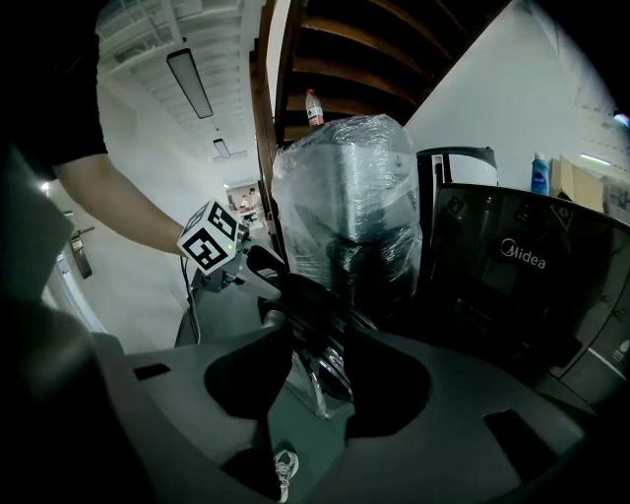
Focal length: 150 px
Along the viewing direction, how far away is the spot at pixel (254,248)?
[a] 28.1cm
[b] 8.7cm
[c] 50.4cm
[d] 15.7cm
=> a
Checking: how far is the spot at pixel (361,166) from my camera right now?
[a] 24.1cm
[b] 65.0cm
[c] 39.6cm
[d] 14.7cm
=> c
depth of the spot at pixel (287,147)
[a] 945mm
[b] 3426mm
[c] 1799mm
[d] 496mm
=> d
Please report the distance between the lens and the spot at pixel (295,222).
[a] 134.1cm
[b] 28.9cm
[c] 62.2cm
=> c
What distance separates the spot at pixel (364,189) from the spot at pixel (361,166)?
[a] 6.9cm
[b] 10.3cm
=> a
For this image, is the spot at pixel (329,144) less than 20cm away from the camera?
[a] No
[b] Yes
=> a
